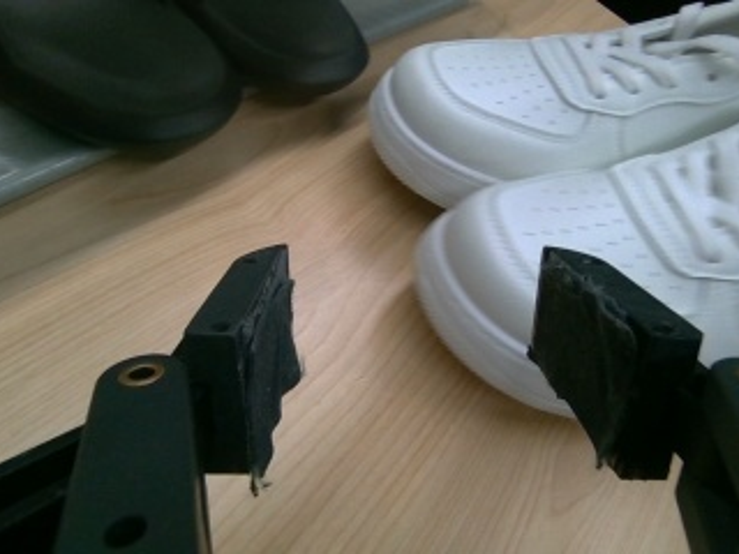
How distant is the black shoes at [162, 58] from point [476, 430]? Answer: 21.3 cm.
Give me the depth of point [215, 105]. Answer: 21.9 cm.
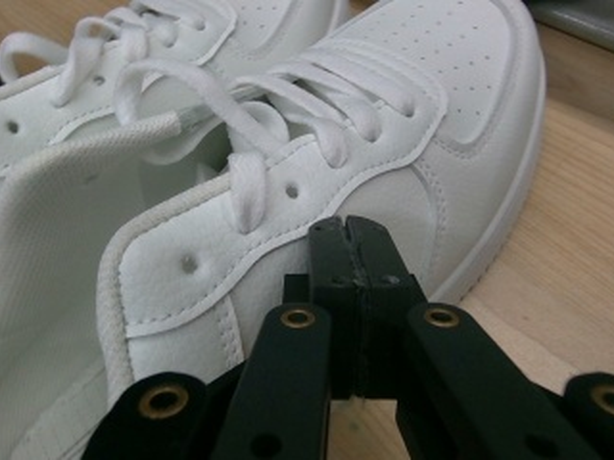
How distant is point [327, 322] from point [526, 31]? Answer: 14.6 cm.
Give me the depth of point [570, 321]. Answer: 15.1 cm.
